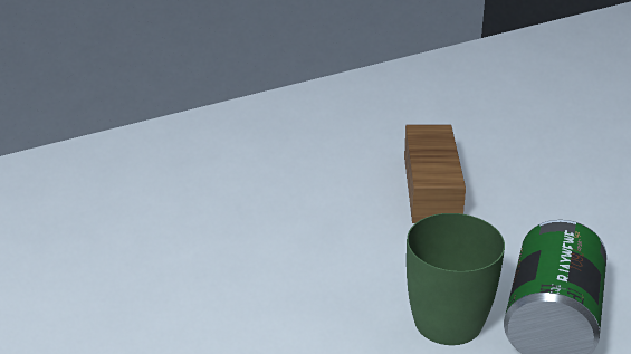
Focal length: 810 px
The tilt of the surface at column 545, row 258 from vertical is 68 degrees.
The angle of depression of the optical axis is 32 degrees.
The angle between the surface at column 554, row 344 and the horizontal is 90 degrees.
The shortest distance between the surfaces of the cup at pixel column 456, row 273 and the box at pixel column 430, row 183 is 106 mm.
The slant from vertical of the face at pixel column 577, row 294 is 66 degrees.
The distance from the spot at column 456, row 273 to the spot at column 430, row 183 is 195 mm.
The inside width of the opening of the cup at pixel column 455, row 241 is 77 mm.
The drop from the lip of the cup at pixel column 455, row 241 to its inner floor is 80 mm.
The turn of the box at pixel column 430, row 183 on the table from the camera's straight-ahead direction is 3 degrees.
